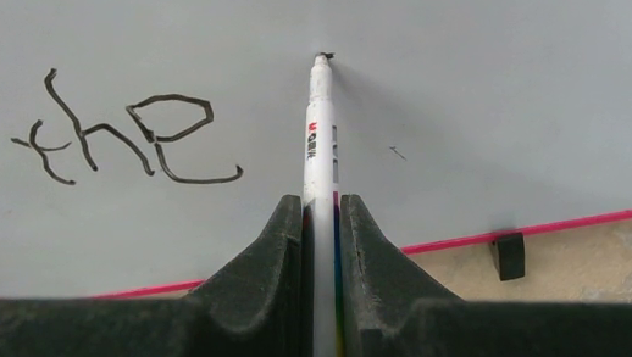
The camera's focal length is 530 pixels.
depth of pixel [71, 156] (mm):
228
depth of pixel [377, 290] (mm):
82
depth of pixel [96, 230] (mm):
260
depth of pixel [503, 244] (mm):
259
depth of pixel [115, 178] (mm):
237
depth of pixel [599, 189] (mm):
240
